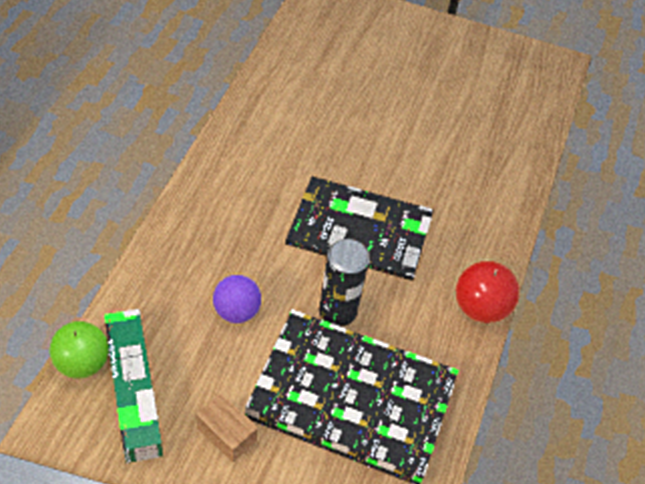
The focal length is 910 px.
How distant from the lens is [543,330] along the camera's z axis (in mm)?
2281

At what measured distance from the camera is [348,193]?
1.361 metres

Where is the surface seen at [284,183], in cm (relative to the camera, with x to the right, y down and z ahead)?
(-5.8, -8.8, 137.7)

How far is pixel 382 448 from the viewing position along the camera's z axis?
1093mm

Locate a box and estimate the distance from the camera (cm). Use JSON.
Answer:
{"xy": [133, 386], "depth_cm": 110.2}

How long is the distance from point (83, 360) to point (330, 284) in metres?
0.324

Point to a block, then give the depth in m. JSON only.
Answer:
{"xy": [226, 428], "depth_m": 1.079}

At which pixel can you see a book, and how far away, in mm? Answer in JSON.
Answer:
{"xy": [364, 221], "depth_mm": 1331}

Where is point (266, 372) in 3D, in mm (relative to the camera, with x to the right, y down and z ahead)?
(-71, 166, 1141)

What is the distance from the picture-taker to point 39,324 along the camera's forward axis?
215.5 centimetres

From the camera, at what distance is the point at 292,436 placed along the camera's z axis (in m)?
1.124

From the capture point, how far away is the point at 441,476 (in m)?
1.111

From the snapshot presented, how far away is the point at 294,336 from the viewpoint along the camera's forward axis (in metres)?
1.178

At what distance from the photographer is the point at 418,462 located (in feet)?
3.563
